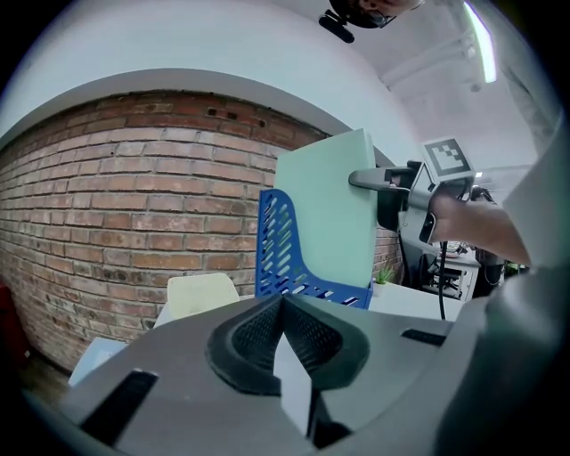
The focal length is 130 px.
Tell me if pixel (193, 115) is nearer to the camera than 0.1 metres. No
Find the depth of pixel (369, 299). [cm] 17.9 centimetres
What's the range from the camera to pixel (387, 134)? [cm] 65.9 centimetres
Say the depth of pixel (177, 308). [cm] 16.0 centimetres
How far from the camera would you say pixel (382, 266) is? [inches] 33.9 inches
